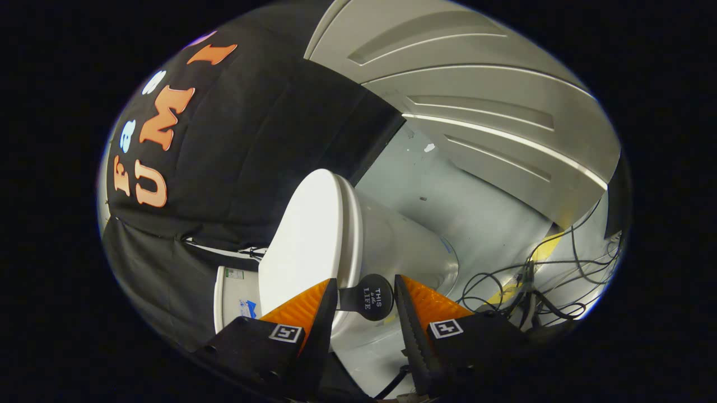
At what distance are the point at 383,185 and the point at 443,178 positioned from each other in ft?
0.938

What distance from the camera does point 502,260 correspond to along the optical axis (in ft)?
1.294

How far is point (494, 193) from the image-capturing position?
1.510ft

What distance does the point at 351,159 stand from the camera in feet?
3.678

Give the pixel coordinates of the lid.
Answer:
(305, 240)

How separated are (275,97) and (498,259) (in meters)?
1.124

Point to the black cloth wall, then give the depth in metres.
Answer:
[263, 140], 0.778 metres

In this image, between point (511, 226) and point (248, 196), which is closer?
point (511, 226)

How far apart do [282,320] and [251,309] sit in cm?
49.1

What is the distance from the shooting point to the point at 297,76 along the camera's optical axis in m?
0.583

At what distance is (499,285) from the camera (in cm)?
36.9

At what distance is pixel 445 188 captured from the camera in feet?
1.939

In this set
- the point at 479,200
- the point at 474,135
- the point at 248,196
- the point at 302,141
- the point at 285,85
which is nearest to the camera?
the point at 474,135

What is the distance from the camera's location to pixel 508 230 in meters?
0.404

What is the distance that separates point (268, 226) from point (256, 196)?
373mm

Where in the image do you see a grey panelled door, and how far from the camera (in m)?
(476,95), 0.130 m

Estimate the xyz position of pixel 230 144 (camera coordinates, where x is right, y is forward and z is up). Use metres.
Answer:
(-0.681, 0.701, 0.378)

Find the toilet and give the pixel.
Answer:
(403,240)

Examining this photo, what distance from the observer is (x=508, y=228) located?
0.407m

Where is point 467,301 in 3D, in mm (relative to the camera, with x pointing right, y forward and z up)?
(307, 412, -316)

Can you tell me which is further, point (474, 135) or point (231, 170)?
point (231, 170)
